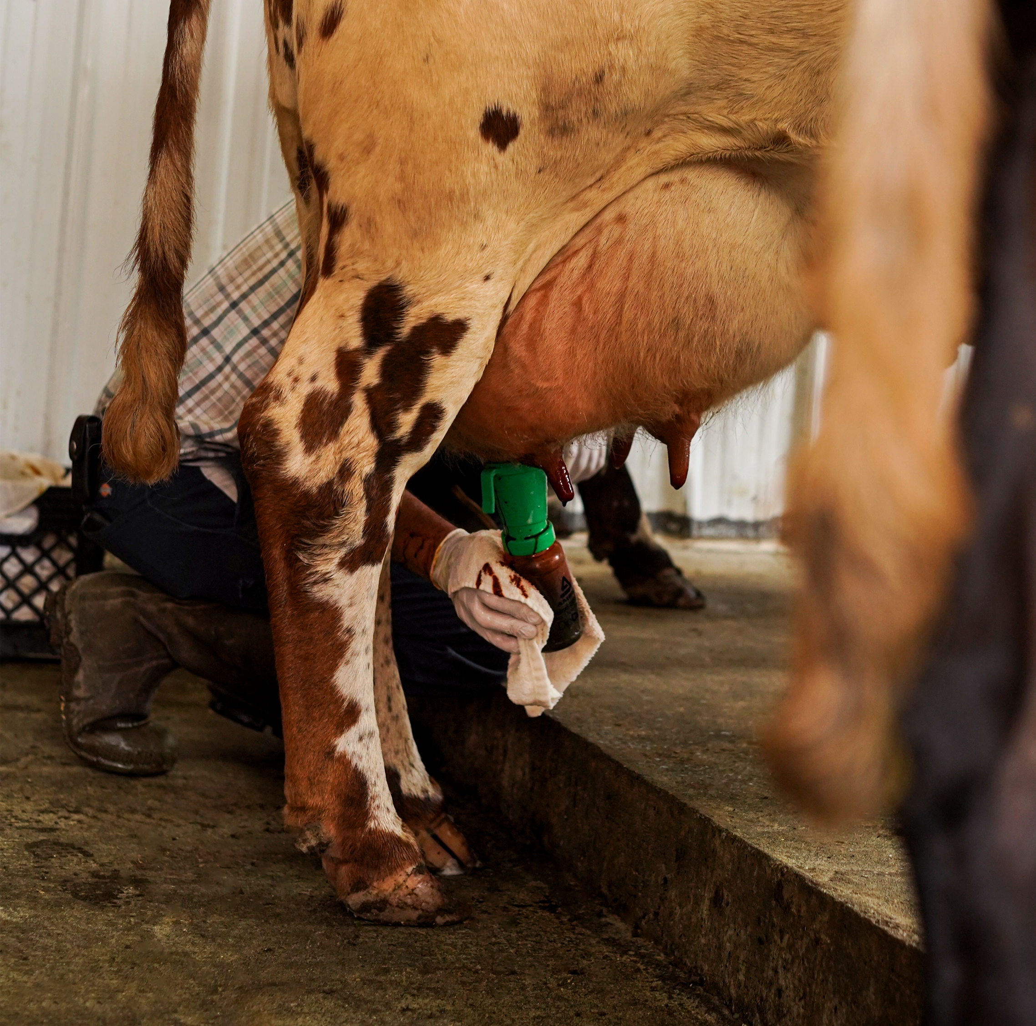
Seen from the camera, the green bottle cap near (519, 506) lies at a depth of 2.03 m.
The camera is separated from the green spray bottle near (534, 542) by 2.03 m.
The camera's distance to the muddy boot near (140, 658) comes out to 2.27 m.
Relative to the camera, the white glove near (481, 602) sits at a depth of 1.97 m.
